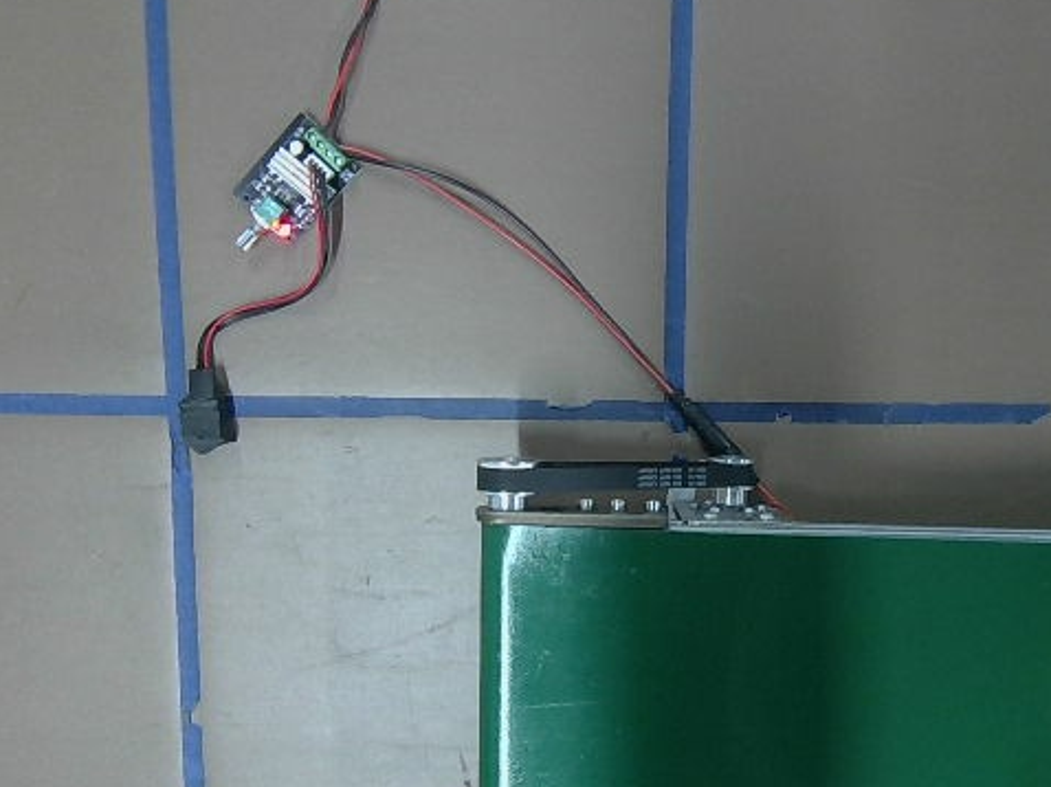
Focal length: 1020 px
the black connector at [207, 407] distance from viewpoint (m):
0.47
